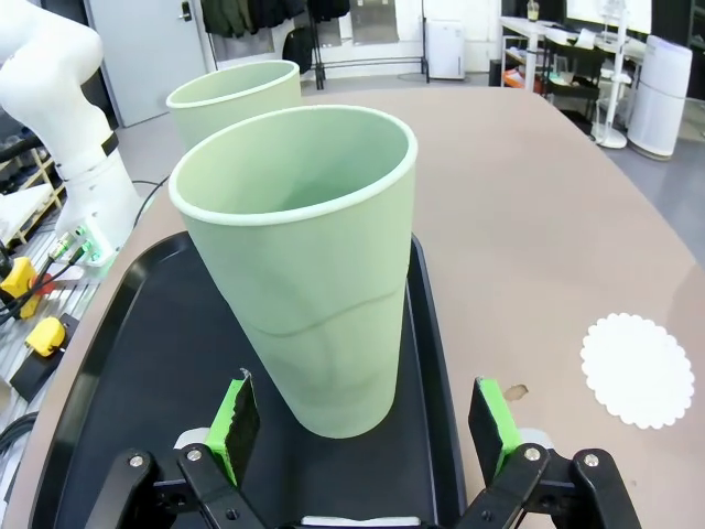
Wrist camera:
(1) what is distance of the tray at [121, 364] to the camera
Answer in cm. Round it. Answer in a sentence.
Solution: The camera sees the tray at [121, 364] at a depth of 27 centimetres.
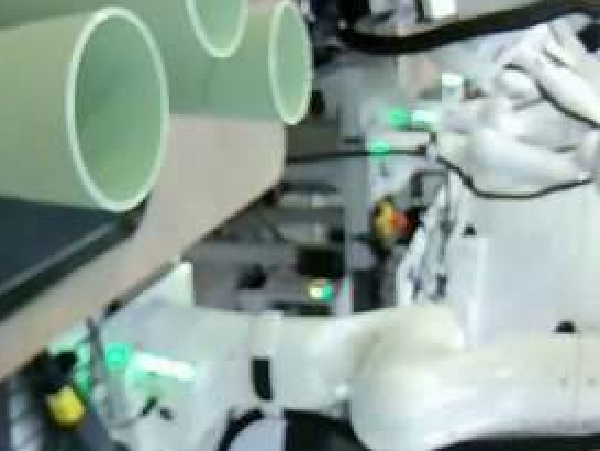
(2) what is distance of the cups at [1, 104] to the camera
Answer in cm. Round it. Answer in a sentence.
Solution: The camera sees the cups at [1, 104] at a depth of 30 centimetres.
